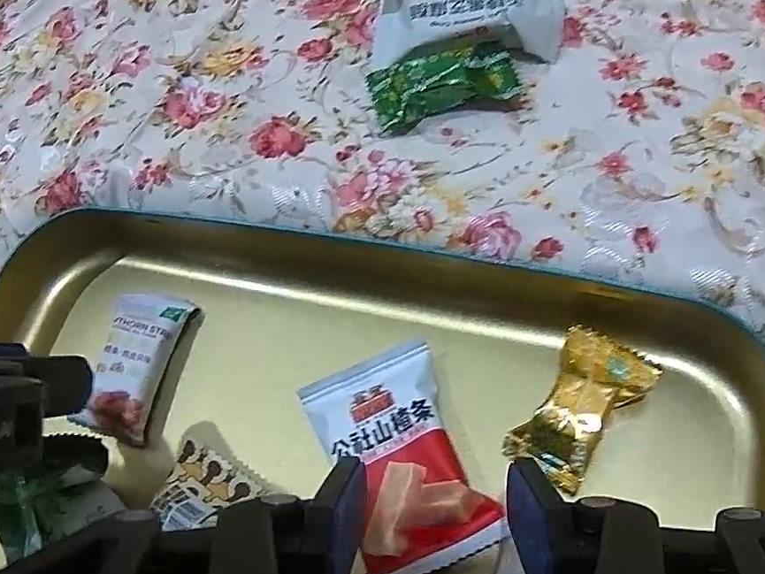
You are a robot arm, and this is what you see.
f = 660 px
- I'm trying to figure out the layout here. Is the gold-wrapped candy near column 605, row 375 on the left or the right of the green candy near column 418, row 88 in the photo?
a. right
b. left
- a
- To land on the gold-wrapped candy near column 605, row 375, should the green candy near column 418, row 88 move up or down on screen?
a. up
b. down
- b
